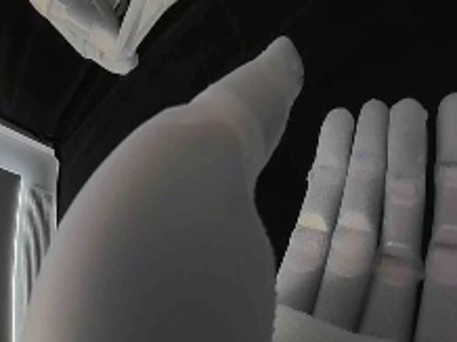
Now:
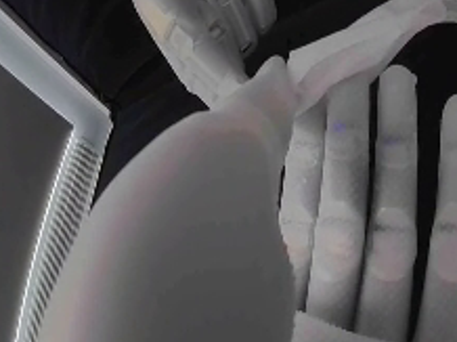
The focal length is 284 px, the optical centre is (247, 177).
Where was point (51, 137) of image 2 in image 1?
[1, 195]
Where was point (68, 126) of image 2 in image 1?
[15, 178]
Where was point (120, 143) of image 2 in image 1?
[71, 172]
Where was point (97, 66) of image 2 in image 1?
[30, 109]
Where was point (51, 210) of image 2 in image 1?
[18, 266]
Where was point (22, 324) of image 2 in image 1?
out of view
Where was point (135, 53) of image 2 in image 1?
[64, 83]
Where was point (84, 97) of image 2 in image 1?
[25, 144]
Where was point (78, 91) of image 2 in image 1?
[18, 141]
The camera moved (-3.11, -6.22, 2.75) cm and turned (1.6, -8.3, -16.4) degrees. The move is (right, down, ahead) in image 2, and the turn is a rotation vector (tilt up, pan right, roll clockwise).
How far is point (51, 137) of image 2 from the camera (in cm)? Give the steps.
In image 1: (1, 195)
Lens distortion: too large to triangulate
Depth ≈ 133.7 cm
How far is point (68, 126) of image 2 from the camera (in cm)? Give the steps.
In image 1: (15, 178)
Lens distortion: too large to triangulate
Depth ≈ 144.3 cm
